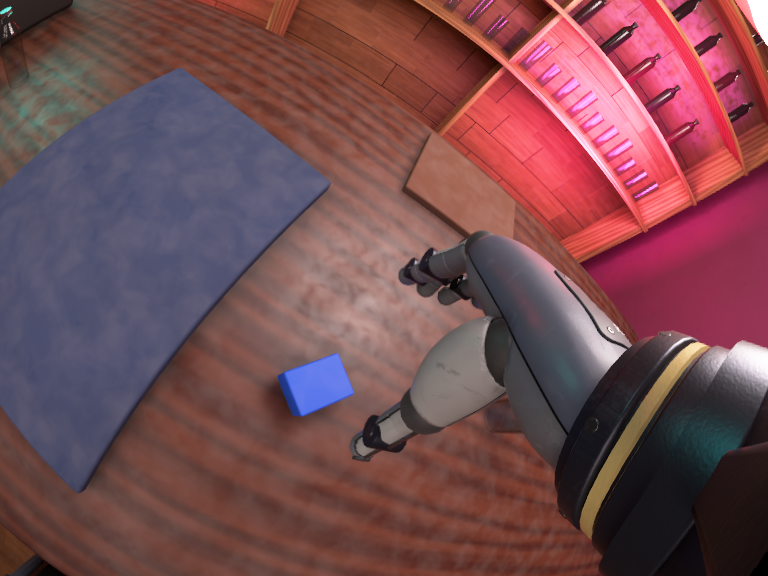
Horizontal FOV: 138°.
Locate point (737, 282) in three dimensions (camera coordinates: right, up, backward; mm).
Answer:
(2183, 34, -1097)

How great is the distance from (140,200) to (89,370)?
0.807 ft

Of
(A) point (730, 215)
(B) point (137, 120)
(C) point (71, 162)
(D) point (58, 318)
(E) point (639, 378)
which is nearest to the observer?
(E) point (639, 378)

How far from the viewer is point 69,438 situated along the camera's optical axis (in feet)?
0.707

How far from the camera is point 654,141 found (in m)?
1.508

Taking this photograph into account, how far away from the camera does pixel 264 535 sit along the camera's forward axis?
0.315 meters

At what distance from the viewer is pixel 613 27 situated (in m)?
1.079

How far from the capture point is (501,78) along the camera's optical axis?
1682 millimetres

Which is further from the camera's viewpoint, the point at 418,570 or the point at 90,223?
the point at 418,570

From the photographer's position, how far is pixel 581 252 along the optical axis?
228.4cm

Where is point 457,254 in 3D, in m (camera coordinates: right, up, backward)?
(0.035, 0.016, -0.148)

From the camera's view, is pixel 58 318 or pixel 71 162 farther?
pixel 71 162

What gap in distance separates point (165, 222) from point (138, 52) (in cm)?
53.2

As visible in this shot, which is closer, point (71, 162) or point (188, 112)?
point (71, 162)

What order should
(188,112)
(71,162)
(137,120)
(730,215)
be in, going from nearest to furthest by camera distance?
(71,162) < (137,120) < (188,112) < (730,215)

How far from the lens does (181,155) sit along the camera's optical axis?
0.411 meters

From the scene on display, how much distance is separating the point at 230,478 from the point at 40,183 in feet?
1.731

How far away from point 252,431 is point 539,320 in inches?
15.71

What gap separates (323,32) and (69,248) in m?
2.284

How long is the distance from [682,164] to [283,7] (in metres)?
3.025

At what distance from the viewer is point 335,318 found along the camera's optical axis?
48.5 cm

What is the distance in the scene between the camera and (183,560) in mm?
245

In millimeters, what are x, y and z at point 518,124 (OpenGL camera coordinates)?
(944, 1148, -1908)
